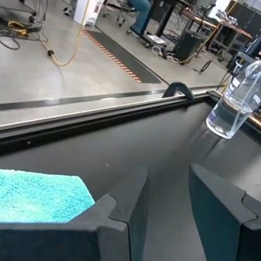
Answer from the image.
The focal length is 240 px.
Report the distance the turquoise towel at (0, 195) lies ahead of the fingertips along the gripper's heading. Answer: 6 cm
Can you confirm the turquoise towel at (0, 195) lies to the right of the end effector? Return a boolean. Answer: False
